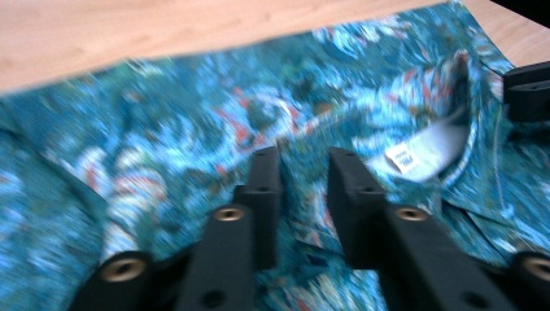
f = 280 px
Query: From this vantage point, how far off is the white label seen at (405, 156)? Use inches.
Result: 7.2
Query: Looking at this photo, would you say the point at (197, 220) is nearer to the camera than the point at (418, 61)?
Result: yep
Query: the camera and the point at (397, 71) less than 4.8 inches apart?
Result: nope
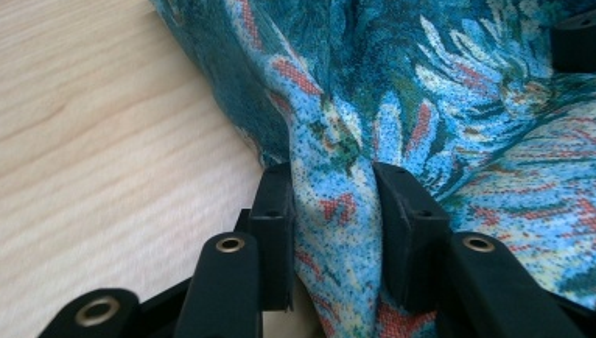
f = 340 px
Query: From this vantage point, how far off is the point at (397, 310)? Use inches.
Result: 3.0
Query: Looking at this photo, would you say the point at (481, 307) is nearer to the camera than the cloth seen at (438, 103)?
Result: yep
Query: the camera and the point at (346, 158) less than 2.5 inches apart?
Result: nope
